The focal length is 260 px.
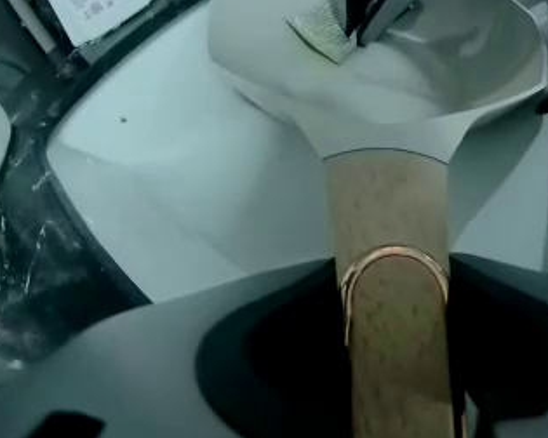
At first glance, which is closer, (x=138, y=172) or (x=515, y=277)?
(x=515, y=277)

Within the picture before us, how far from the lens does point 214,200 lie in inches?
7.35

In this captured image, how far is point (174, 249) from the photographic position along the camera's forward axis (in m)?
0.185

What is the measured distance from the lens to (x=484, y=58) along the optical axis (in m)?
0.165

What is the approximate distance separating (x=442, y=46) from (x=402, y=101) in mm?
99

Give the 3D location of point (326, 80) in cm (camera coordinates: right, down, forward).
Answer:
(4.6, -13.9, 24.2)

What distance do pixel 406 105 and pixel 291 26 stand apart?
0.156m

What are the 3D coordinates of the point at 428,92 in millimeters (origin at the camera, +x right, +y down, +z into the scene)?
(149, -122, 209)

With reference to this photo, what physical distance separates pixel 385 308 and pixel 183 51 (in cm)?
24.4

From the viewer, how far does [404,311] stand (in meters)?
0.079

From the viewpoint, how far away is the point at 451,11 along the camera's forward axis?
18.0 cm

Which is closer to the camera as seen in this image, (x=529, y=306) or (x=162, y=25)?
(x=529, y=306)

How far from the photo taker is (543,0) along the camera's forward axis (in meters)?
0.104

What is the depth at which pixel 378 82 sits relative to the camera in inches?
8.96

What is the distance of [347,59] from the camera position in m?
0.245

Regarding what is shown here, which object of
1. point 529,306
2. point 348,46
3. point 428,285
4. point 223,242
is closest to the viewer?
point 529,306

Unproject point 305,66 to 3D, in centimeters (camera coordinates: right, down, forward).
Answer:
(2.4, -15.6, 24.7)

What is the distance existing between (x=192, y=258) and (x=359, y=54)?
25.4 centimetres

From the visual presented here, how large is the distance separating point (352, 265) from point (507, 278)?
0.049 m

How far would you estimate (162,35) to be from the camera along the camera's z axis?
0.665ft

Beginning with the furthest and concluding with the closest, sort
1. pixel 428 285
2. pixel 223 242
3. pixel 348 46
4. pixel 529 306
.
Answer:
pixel 348 46 > pixel 223 242 > pixel 428 285 > pixel 529 306

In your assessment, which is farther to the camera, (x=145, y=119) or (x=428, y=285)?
(x=145, y=119)

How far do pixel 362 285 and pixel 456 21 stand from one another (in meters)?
0.297
